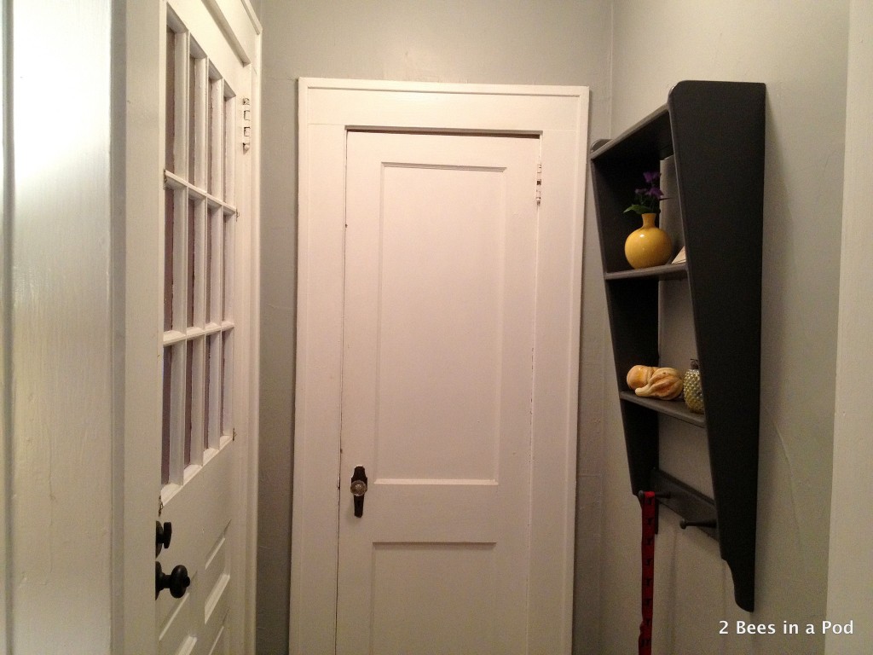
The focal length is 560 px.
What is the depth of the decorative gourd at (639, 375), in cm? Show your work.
Edges: (629, 369), (656, 369)
Real size ~ 6.1 cm
Size in pixels = 656 - 629 = 27 px
Depth = focal length * real size / size in pixels = 560 * 6.1 / 27 = 126.5 cm
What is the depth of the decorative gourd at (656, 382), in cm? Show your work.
Edges: (634, 390), (682, 390)
Real size ~ 10.2 cm
Size in pixels = 682 - 634 = 48 px
Depth = focal length * real size / size in pixels = 560 * 10.2 / 48 = 119.0 cm
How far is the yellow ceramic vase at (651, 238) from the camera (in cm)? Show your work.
Edges: (647, 212), (647, 268)
Real size ~ 12.0 cm
Size in pixels = 268 - 212 = 56 px
Depth = focal length * real size / size in pixels = 560 * 12.0 / 56 = 120.0 cm
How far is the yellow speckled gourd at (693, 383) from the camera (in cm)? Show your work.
Edges: (691, 359), (698, 413)
Real size ~ 10.6 cm
Size in pixels = sqrt((698 - 691)**2 + (413 - 359)**2) = 54 px
Depth = focal length * real size / size in pixels = 560 * 10.6 / 54 = 109.9 cm
